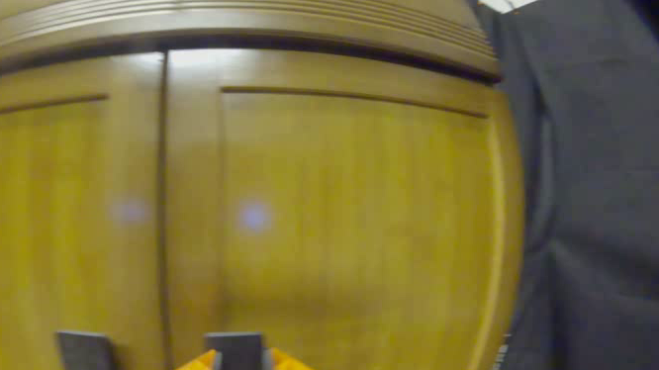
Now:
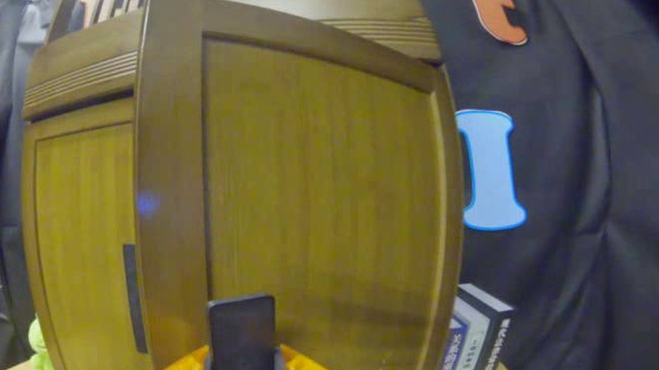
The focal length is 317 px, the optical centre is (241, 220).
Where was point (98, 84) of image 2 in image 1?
[18, 35]
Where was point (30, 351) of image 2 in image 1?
out of view
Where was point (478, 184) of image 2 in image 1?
hidden
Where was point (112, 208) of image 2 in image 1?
[17, 254]
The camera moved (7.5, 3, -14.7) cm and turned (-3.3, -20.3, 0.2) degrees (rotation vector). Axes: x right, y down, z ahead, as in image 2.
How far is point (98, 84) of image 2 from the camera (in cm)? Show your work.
In image 1: (18, 35)
Lens distortion: too large to triangulate
Estimated depth ≈ 33.7 cm
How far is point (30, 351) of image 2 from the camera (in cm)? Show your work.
In image 1: out of view, so can't triangulate
Estimated depth ≈ 79.2 cm
